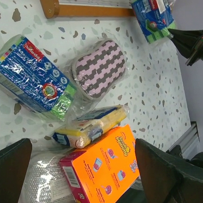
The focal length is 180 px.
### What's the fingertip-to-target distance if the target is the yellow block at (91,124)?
About 160 mm.

